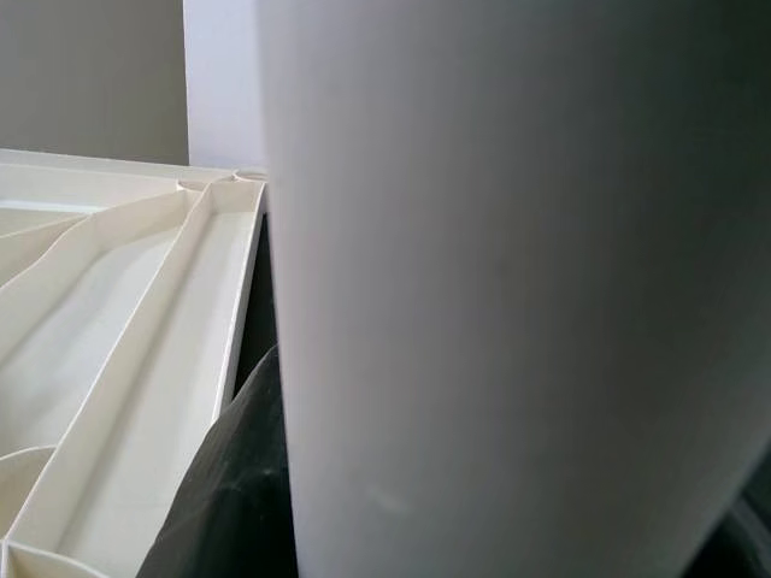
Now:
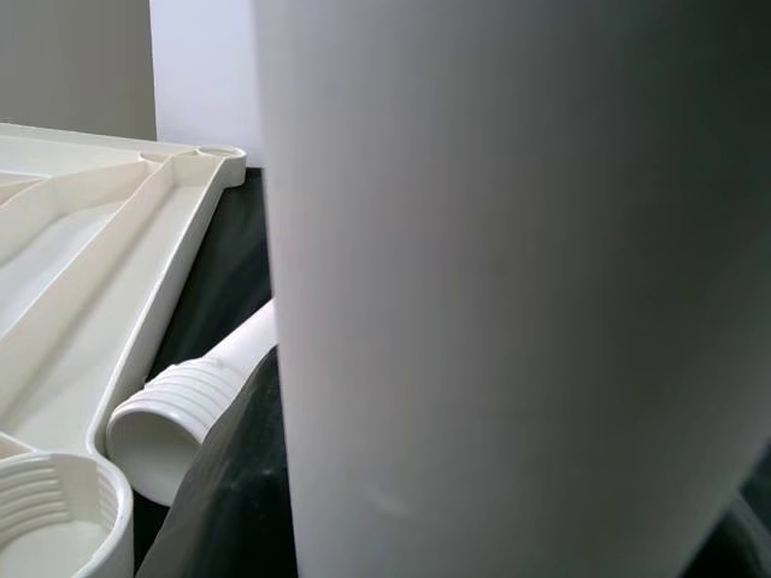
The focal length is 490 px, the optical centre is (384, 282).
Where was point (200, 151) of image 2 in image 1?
[238, 175]
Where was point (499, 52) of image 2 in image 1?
out of view
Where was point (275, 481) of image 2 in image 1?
on the gripper
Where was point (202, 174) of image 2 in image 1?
[242, 200]
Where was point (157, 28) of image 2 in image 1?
[189, 50]
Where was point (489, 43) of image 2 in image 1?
out of view
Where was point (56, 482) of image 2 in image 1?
out of view
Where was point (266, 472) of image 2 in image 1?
on the gripper
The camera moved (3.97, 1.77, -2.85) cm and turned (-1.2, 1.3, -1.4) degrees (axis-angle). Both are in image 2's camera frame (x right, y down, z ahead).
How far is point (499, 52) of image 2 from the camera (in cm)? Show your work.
Match in image 1: out of view, so can't triangulate
Depth by eye: about 4.3 cm
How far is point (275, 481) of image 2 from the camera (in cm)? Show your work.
Match in image 1: it moves with the camera, so can't triangulate
Depth by eye: about 6.5 cm
